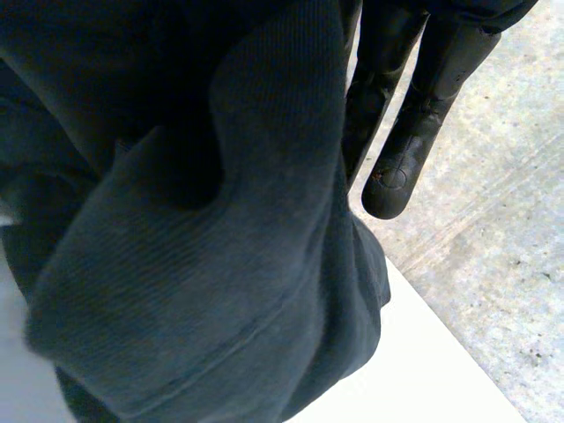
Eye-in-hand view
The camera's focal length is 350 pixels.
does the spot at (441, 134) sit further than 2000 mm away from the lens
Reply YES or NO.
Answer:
NO
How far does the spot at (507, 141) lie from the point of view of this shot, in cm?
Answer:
58 cm
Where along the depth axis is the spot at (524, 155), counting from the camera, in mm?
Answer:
560 mm
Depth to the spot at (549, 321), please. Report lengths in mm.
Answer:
506 mm
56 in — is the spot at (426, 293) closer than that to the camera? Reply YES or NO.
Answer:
YES
